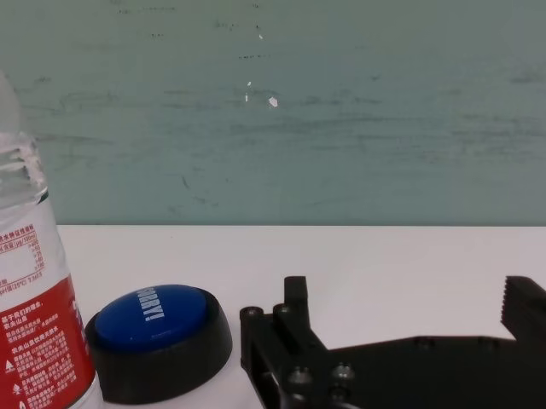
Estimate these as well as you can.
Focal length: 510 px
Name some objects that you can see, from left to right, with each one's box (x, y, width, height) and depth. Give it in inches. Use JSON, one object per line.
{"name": "plastic water bottle", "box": [0, 72, 102, 337], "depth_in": 8.4}
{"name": "blue push button", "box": [95, 285, 112, 68], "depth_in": 11.4}

